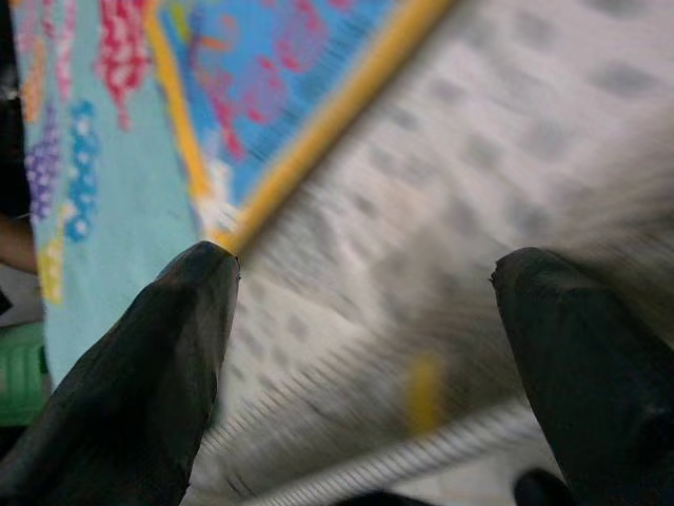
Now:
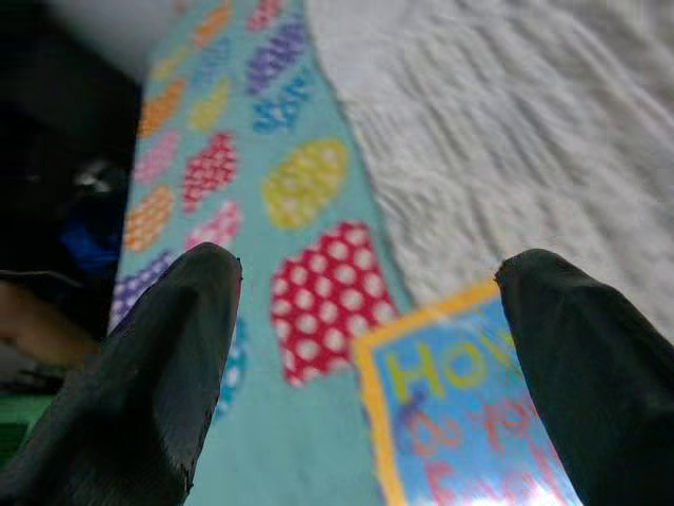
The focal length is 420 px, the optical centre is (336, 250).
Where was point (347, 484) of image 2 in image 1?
[161, 190]
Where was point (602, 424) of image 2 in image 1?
on the gripper
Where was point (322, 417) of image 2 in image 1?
[140, 138]
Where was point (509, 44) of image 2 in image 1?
out of view
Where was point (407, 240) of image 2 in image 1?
out of view
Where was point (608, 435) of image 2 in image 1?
on the gripper
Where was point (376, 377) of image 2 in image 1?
[165, 41]
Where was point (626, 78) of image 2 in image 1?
out of view
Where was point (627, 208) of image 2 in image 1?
out of view
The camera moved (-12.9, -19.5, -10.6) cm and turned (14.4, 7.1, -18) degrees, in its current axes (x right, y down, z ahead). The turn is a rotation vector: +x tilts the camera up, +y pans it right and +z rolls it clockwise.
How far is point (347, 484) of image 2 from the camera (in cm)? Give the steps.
Match in image 1: (161, 190)
Lens distortion: small
Without the rotation = (161, 190) rotated by (-14.4, -7.1, 18) degrees = (114, 233)
Shift in y = 233 − 484 = -251 px
Pixels from centre = 233 − 250 = -17 px
Depth = (focal length × move down − pixels from centre × move ahead) ÷ shift = (420 × (-19.5) − (-17) × (-10.6)) ÷ (-251) = (-8190 − 180.2) ÷ (-251) = -8370.2 ÷ (-251) = 33.3 cm
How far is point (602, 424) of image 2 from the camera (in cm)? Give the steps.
Match in image 1: it moves with the camera, so can't triangulate
Estimated depth ≈ 6.7 cm
